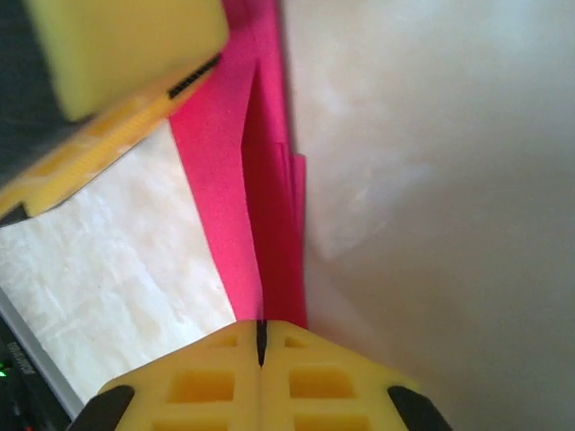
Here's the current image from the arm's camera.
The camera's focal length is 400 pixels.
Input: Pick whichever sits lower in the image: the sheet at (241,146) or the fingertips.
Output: The fingertips.
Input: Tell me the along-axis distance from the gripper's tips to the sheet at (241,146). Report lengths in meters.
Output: 0.025 m.
